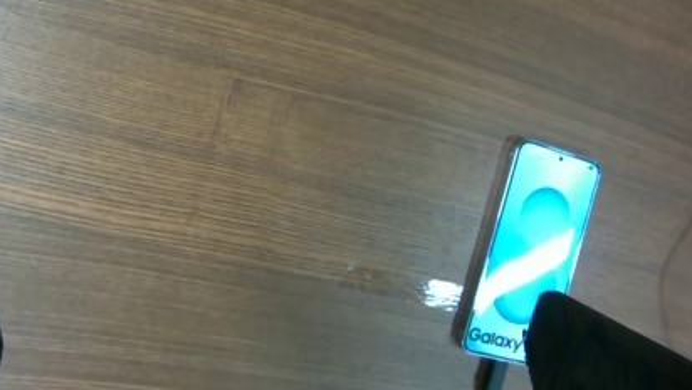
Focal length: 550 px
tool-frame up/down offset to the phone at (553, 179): down by 0.119 m
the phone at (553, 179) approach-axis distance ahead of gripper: 0.245 m
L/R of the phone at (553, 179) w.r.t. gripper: right
